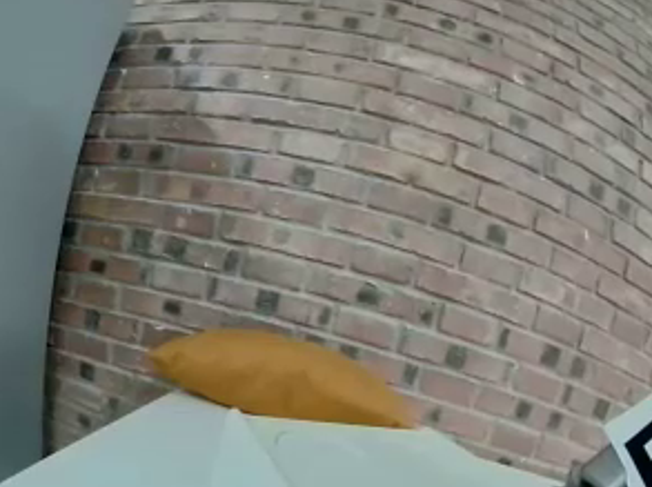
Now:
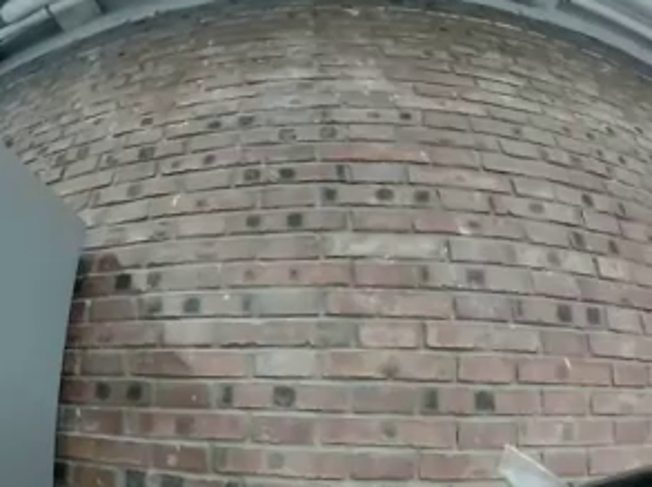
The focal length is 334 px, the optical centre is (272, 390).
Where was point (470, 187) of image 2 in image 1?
[535, 47]
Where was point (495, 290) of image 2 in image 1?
[533, 140]
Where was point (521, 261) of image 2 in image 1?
[567, 127]
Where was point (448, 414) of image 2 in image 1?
[458, 234]
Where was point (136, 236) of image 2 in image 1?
[185, 15]
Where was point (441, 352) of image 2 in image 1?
[466, 175]
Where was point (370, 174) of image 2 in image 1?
[437, 4]
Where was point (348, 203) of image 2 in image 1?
[408, 21]
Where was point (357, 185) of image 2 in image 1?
[421, 9]
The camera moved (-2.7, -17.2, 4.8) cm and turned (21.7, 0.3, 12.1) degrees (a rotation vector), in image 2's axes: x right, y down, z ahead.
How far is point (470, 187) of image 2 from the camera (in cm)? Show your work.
In image 1: (535, 47)
Lens distortion: too large to triangulate
Depth ~ 59.9 cm
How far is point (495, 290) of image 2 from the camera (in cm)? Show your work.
In image 1: (533, 140)
Lens distortion: too large to triangulate
Depth ~ 57.1 cm
